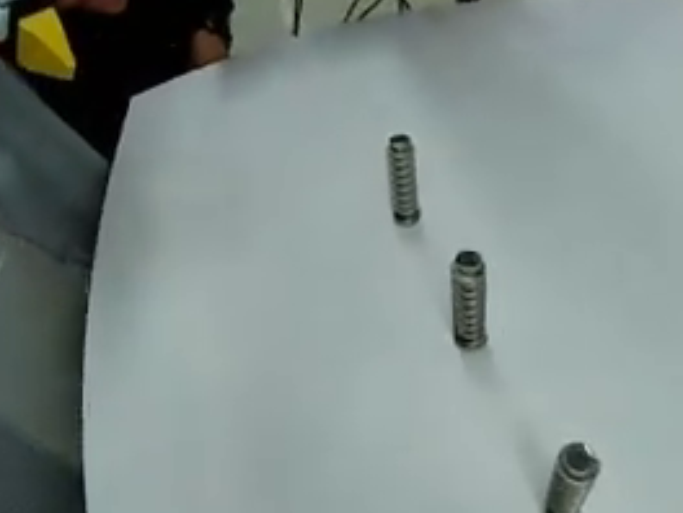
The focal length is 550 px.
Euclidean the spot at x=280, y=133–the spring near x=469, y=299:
26.1 centimetres.
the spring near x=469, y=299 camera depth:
23.8 centimetres.
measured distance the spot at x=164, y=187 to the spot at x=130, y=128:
14.7 centimetres.
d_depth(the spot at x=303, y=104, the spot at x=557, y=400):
23.6 centimetres.
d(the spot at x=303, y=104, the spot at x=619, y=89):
27.0 centimetres.
